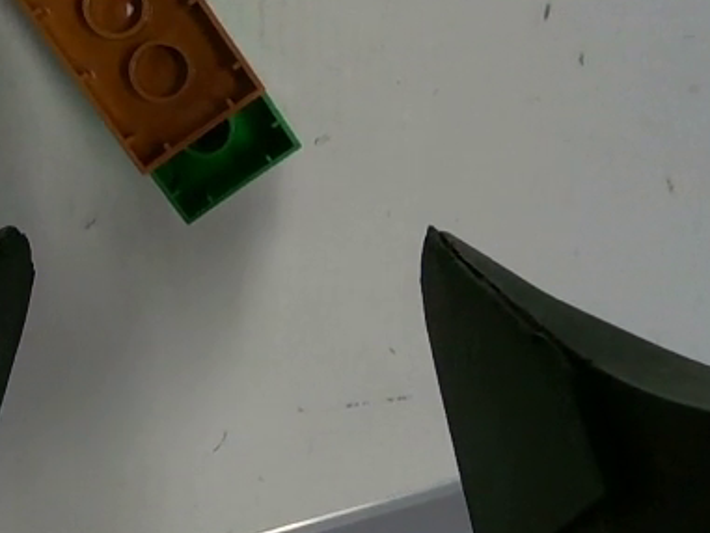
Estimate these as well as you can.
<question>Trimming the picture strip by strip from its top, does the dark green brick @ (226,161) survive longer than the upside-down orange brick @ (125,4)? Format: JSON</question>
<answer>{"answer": "yes"}</answer>
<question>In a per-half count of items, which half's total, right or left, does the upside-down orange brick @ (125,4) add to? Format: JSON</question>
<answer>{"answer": "left"}</answer>
